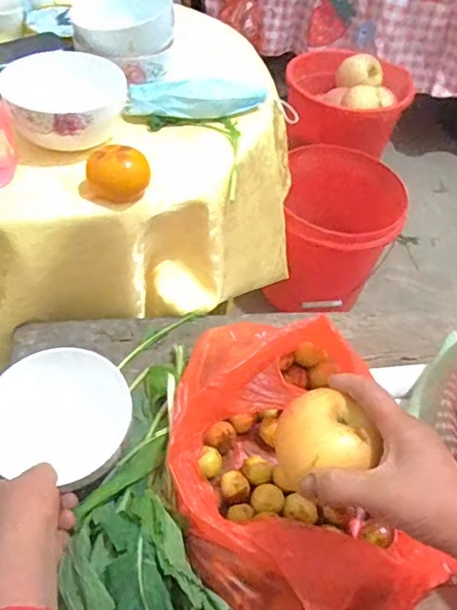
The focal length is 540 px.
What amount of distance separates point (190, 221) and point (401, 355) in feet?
0.93

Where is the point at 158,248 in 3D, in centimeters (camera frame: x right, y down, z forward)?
(-8.2, -6.6, 62.3)

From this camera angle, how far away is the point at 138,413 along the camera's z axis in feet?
1.72

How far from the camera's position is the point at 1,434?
44.2cm

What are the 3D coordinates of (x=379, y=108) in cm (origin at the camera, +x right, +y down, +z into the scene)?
(30.4, -39.6, 111.5)

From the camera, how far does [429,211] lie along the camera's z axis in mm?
1325

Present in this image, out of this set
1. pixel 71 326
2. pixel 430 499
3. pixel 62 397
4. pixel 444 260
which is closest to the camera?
pixel 430 499

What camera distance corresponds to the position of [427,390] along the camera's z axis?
1.700 feet

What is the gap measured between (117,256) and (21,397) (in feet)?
0.58

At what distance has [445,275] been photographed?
3.898ft

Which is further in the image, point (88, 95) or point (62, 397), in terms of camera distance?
point (88, 95)

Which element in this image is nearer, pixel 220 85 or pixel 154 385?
pixel 154 385

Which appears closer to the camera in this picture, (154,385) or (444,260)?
(154,385)

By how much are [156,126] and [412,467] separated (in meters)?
0.48

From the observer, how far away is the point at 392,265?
1.21 m

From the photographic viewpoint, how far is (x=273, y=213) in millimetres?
728

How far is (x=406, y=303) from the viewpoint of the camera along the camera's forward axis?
45.25 inches

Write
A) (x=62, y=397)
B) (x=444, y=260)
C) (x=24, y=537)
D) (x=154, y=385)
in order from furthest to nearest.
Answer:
1. (x=444, y=260)
2. (x=154, y=385)
3. (x=62, y=397)
4. (x=24, y=537)

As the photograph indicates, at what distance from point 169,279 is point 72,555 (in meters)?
0.32

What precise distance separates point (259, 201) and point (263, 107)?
11.6cm

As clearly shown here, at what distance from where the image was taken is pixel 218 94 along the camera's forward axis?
2.140 ft

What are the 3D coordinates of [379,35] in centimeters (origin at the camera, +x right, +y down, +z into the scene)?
(36.0, -64.3, 132.7)

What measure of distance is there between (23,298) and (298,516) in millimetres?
353
